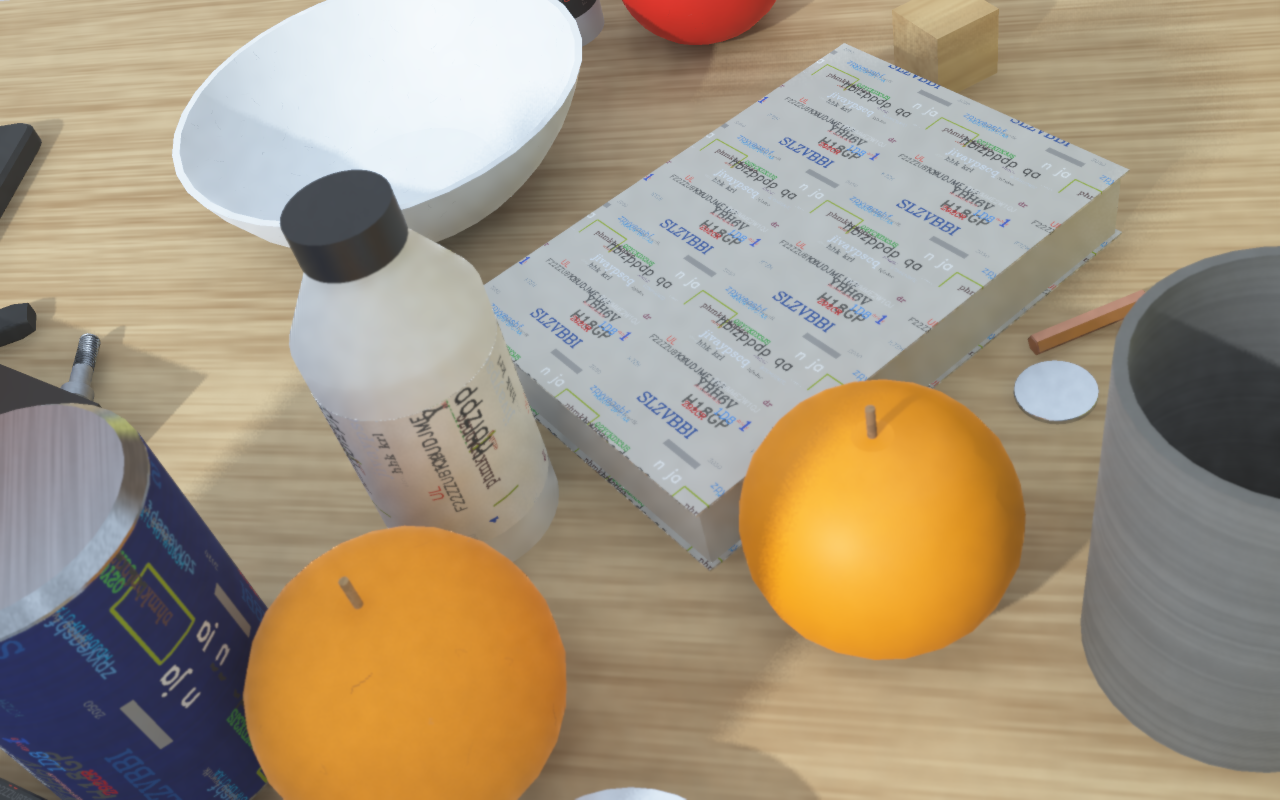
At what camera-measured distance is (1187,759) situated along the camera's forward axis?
1.044 feet

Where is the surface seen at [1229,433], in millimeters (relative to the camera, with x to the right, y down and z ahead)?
(153, 9, 329)

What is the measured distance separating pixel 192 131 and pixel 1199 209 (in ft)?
1.278

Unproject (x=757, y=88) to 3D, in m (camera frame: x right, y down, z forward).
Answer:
(0.051, -0.134, 0.545)

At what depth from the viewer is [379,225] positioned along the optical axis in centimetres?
31.9

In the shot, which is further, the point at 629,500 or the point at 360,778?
the point at 629,500

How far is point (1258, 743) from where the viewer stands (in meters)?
0.302

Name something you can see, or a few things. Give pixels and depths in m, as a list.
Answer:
- bolt [84,367]: 0.490 m
- coin [1056,392]: 0.401 m

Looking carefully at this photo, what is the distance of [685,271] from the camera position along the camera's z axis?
433 millimetres

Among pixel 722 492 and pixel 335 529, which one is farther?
pixel 335 529

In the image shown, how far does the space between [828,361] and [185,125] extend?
291 mm

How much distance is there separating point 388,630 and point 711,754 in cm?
10.0

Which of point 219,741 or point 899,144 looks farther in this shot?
point 899,144

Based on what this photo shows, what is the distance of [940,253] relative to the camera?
1.362 ft

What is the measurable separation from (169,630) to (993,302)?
0.880ft

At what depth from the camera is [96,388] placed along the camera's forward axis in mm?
495

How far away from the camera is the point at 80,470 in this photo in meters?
0.303

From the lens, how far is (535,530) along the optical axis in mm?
400
